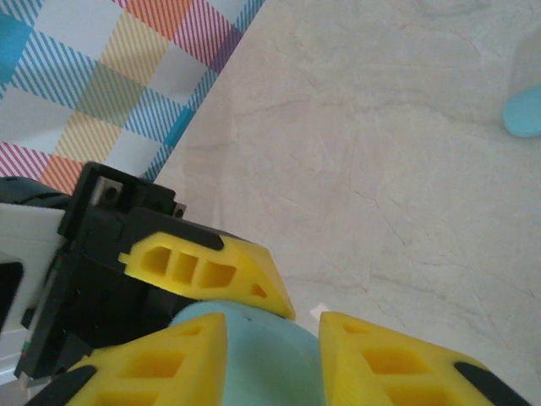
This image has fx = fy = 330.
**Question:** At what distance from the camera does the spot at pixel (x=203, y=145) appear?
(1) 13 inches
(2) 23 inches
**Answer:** 2

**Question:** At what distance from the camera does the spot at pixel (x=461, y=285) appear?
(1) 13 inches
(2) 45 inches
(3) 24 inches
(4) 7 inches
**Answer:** 1

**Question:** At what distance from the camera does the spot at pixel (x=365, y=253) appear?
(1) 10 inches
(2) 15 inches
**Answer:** 2

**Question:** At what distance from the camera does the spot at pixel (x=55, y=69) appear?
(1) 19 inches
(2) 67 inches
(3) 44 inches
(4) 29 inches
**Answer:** 1

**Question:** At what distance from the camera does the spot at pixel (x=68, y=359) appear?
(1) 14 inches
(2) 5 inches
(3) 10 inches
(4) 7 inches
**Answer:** 2

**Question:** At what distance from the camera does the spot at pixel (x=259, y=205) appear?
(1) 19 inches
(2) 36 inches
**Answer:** 1

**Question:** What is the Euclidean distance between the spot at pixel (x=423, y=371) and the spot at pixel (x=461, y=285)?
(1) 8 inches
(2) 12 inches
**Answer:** 2

